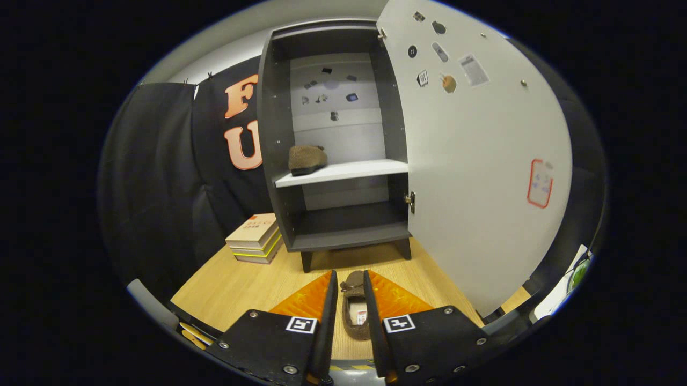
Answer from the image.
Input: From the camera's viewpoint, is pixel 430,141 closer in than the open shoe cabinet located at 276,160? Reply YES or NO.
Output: YES
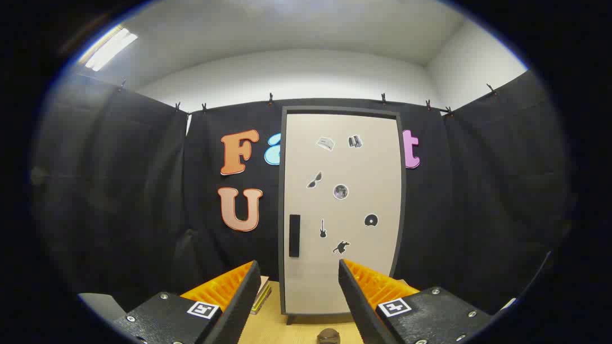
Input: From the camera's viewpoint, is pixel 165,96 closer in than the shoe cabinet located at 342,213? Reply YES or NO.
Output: NO
